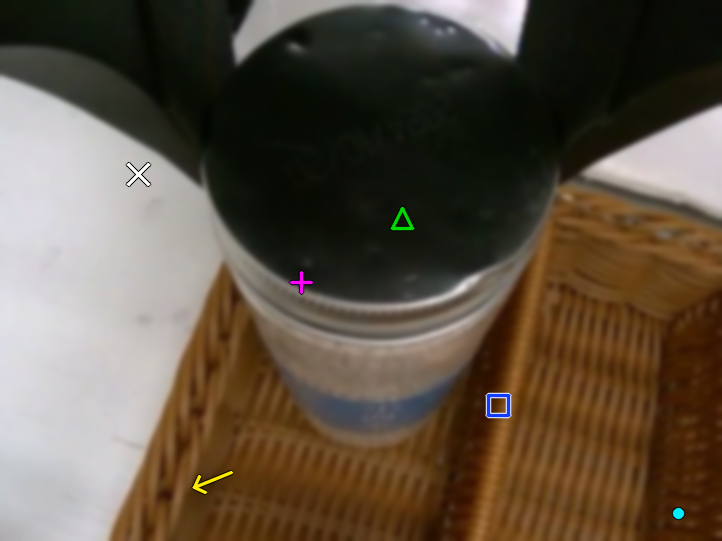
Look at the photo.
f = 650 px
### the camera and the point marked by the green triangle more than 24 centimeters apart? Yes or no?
No

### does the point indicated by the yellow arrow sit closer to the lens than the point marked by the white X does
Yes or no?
Yes

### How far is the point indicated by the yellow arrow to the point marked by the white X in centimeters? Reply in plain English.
Around 15.4 centimeters, point to point.

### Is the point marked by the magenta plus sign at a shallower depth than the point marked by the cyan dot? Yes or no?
Yes

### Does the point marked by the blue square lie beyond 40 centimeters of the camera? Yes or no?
No

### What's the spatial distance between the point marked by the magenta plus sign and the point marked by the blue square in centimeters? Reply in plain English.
13.5 centimeters or so.

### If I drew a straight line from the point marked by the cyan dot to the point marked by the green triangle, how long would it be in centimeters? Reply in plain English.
Around 20.5 centimeters, point to point.

